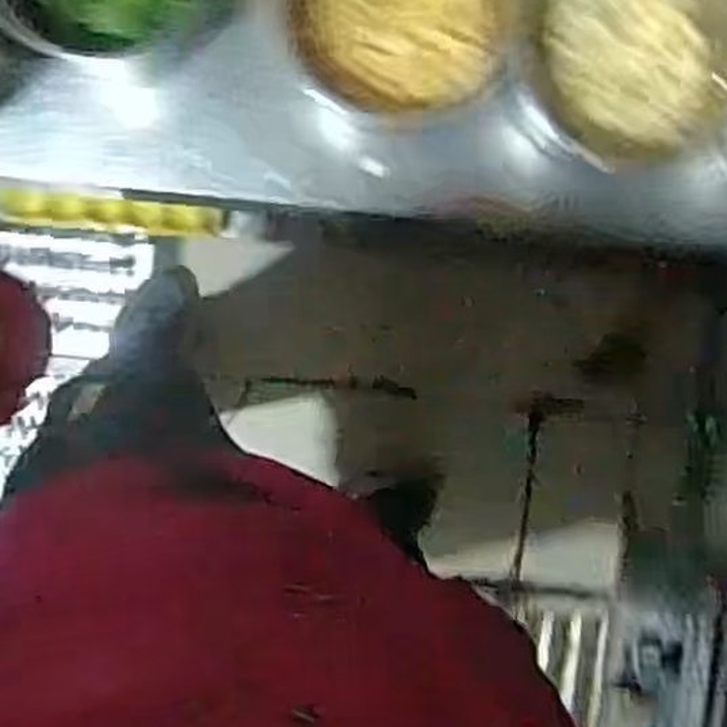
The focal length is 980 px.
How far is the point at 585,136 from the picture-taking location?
2.276ft

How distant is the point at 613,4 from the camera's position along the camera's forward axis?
68.6cm

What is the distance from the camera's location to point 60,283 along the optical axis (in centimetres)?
147.1

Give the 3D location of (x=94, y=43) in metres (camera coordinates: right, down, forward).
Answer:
(-0.178, -0.209, 0.646)

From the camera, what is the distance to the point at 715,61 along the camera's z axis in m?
0.679

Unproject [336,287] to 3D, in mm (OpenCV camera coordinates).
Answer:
(-38, -98, 1294)

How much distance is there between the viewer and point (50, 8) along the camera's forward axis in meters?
0.664

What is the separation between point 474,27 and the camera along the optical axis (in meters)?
0.680

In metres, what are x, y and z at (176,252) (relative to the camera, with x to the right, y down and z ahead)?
(-0.293, -0.171, 1.515)

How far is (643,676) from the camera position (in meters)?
0.885

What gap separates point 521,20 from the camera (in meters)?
0.682

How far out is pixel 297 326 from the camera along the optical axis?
4.331 ft
